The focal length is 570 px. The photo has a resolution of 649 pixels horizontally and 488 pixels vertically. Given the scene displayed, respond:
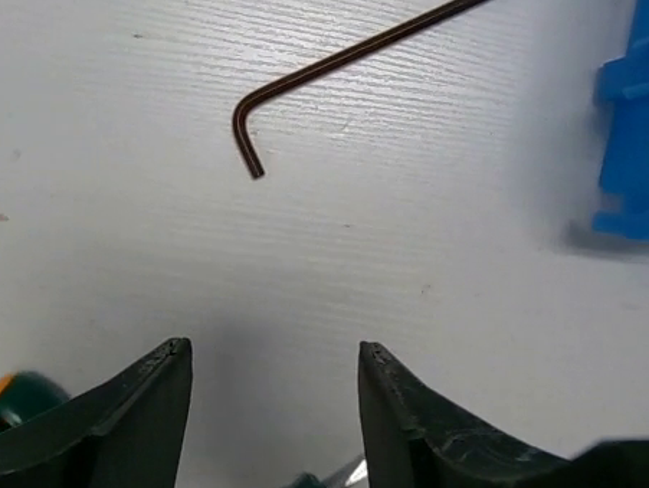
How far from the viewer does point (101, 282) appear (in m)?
0.259

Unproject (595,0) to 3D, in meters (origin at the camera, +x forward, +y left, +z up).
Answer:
(0.264, -0.119, 0.107)

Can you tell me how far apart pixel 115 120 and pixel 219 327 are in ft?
0.345

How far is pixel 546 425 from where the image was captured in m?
0.289

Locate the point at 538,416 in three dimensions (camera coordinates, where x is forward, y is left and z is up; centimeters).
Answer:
(28.8, -11.0, -8.9)

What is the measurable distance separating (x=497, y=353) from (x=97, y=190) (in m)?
0.206

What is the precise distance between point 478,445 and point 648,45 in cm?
21.6

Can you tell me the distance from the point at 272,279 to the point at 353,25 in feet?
0.389

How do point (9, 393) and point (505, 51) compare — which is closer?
point (9, 393)

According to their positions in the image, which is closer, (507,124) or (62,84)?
(62,84)

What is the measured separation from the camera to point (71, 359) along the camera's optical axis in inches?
10.30

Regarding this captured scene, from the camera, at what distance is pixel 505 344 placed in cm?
28.1

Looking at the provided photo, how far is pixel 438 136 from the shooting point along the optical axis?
10.43 inches

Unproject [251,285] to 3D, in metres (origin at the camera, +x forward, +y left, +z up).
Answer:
(0.265, 0.035, -0.020)

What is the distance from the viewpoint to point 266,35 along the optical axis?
25.2 centimetres

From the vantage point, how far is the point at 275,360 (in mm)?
271

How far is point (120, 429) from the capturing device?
0.089m

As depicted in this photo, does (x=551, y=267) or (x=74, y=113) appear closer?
(x=74, y=113)

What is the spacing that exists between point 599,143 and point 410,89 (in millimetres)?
92

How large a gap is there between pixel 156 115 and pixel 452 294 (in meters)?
0.160

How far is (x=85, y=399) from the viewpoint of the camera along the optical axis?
0.318 feet
